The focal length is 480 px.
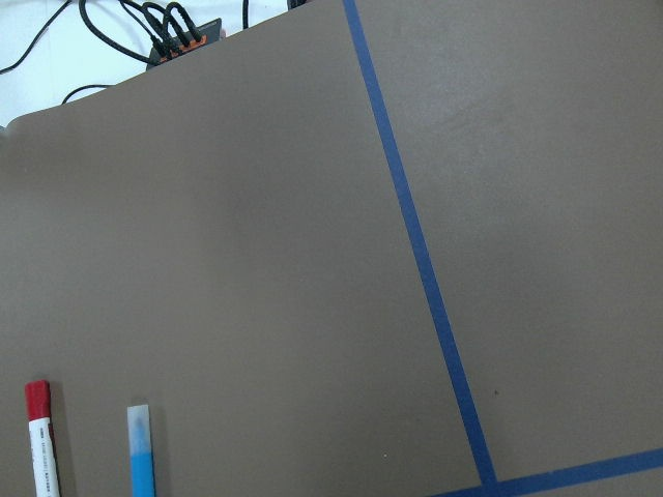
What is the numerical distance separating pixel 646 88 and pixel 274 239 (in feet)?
0.945

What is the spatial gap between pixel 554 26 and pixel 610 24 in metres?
0.038

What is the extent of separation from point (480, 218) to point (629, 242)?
9.5cm

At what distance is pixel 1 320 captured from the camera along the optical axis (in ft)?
1.413

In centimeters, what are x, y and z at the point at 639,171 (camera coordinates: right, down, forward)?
(20.7, -5.1, 32.0)

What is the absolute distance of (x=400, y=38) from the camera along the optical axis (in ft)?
1.268

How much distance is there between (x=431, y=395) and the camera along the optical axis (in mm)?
324

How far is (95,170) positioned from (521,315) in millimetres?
381

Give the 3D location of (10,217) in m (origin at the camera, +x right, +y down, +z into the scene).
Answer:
(-0.304, -0.027, 0.452)

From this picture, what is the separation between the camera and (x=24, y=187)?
1.490 feet

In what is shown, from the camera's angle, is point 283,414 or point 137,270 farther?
point 137,270

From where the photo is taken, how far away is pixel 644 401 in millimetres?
292

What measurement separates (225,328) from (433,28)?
0.950 feet

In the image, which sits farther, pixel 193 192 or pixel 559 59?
pixel 193 192

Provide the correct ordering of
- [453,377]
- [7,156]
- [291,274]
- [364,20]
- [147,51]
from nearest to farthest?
[453,377], [291,274], [364,20], [7,156], [147,51]

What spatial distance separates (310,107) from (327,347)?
195 millimetres

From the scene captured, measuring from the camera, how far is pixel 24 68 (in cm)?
64.1

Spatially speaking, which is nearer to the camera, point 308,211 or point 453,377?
point 453,377

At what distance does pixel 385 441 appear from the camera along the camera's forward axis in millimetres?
326

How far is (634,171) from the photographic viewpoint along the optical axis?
0.321m

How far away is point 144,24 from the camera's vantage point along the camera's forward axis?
1.946 ft

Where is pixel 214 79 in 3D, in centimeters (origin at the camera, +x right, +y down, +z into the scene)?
(-10.4, -14.9, 42.5)

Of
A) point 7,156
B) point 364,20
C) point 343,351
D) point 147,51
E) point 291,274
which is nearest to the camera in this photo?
point 343,351
